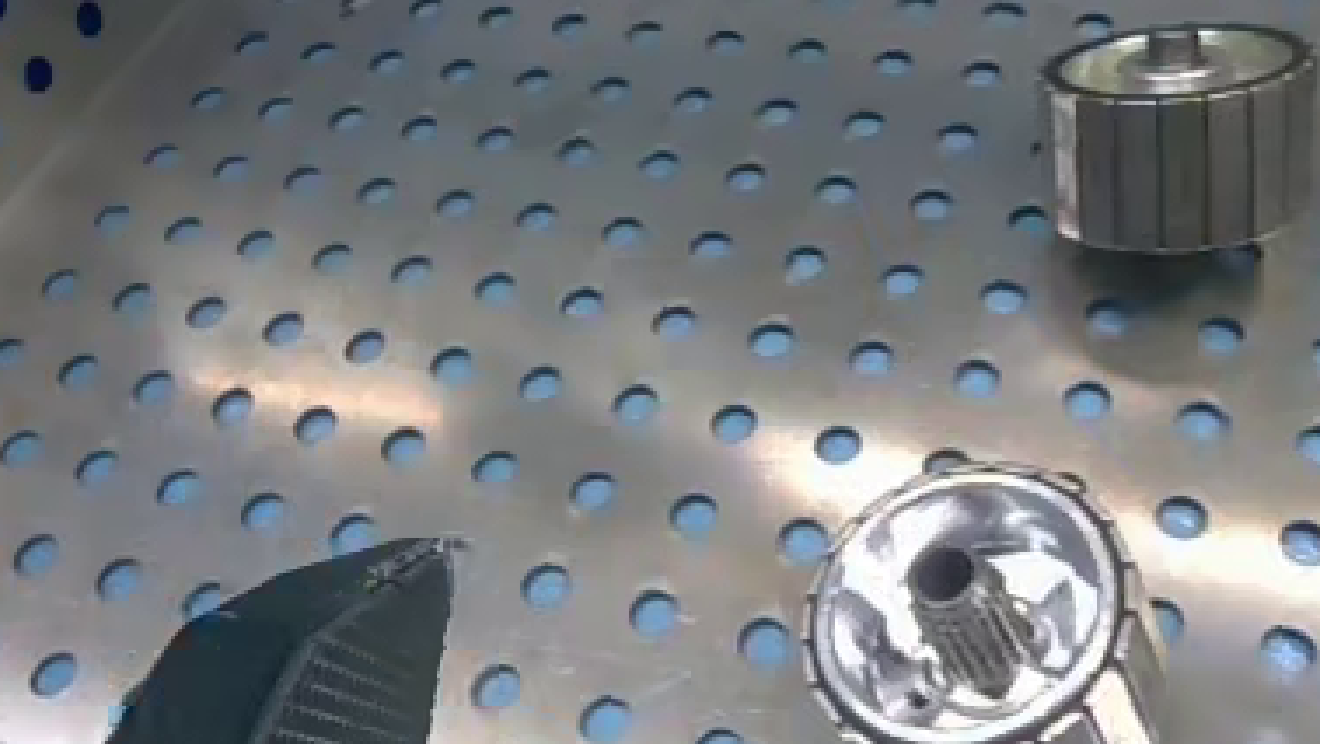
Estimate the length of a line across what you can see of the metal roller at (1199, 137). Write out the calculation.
True span ≈ 3.6 cm
Opposite edges: (1045, 137), (1311, 137)
Apparent span = 1311 − 1045 = 266 px
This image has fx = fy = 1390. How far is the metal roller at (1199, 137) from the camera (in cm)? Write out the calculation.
Depth = focal length × true span ÷ apparent span = 1390 × 3.6 ÷ 266 = 18.8 cm
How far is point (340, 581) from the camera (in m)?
0.088
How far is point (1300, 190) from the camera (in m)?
0.197
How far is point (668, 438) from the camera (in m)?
0.206
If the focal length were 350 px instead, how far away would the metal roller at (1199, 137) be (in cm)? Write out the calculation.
Depth = focal length × true span ÷ apparent span = 350 × 3.6 ÷ 266 = 4.7 cm
